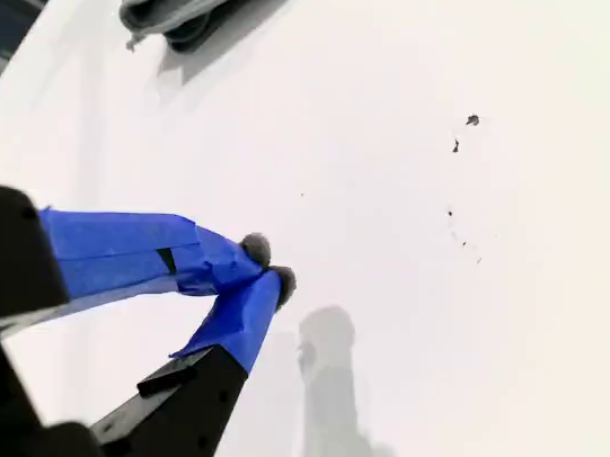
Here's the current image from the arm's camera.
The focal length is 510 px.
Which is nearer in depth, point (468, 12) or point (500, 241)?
point (500, 241)
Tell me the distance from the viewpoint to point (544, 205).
118 mm
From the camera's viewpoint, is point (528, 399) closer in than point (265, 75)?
yes
